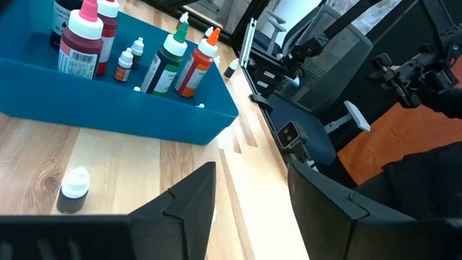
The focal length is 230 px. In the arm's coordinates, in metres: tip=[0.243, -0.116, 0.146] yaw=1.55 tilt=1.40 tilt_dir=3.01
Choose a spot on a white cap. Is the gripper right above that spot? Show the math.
White cap: pixel (73, 191)
Spot straight below the gripper: below the picture
Offset right in the picture ≈ -0.080 m
Offset up in the picture ≈ 0.041 m
Picture right, in the arm's axes = (cos(yaw), sin(yaw)) = (cos(1.55), sin(1.55)) = (0.021, 1.000)
Picture up, in the arm's axes = (-sin(yaw), cos(yaw)) = (-1.000, 0.021)
Move = offset right × picture right + offset up × picture up = -0.080 × (0.021, 1.000) + 0.041 × (-1.000, 0.021) = (-0.043, -0.079) m
New position = tip + move = (0.243, -0.116) + (-0.043, -0.079) = (0.200, -0.195) m
Length of the move = √((-0.043)² + (-0.079)²) = 0.090 m
Lined up (within 0.02 m)? 0.090 ≥ 0.02, so no
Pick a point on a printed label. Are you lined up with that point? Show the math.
Printed label: pixel (78, 63)
Spot straight below the gripper: below the picture
Offset right in the picture ≈ -0.147 m
Offset up in the picture ≈ 0.153 m
Picture right, in the arm's axes = (cos(yaw), sin(yaw)) = (cos(1.55), sin(1.55)) = (0.021, 1.000)
Picture up, in the arm's axes = (-sin(yaw), cos(yaw)) = (-1.000, 0.021)
Move = offset right × picture right + offset up × picture up = -0.147 × (0.021, 1.000) + 0.153 × (-1.000, 0.021) = (-0.156, -0.144) m
New position = tip + move = (0.243, -0.116) + (-0.156, -0.144) = (0.087, -0.260) m
Length of the move = √((-0.156)² + (-0.144)²) = 0.212 m
Lined up (within 0.02 m)? 0.212 ≥ 0.02, so no
